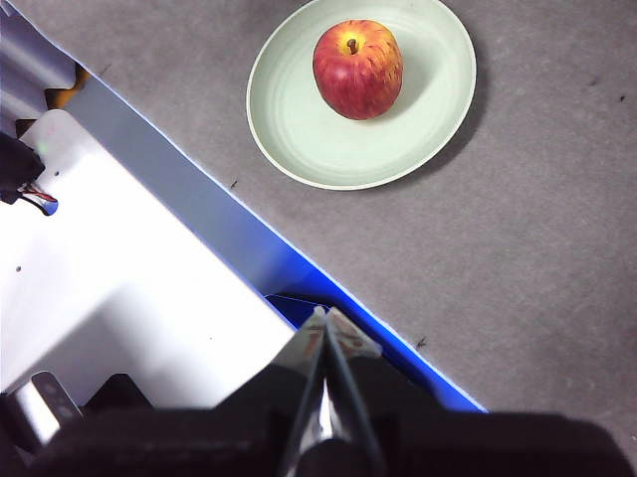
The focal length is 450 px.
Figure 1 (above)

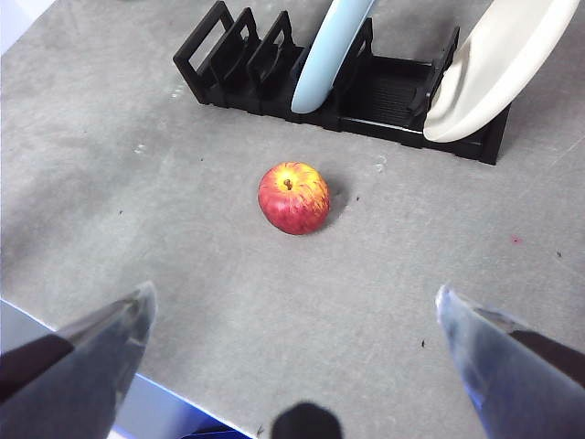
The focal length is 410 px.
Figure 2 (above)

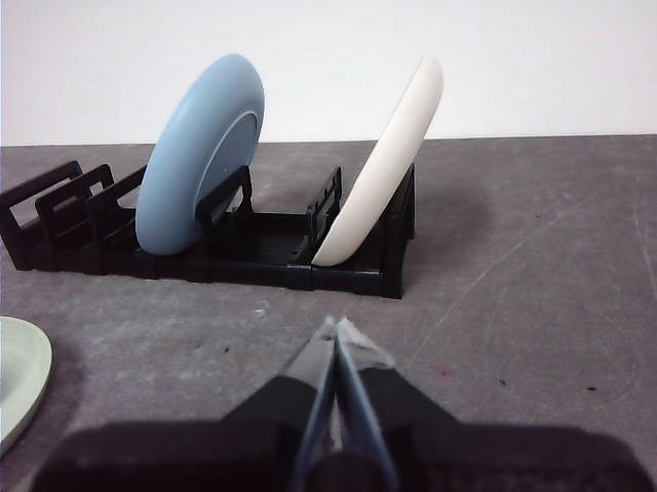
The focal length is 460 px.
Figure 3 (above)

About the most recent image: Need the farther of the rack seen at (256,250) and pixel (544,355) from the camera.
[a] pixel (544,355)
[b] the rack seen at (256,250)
[b] the rack seen at (256,250)
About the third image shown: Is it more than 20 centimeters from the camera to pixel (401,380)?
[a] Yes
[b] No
[b] No
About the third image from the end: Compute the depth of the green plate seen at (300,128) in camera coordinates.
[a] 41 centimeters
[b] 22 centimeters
[a] 41 centimeters
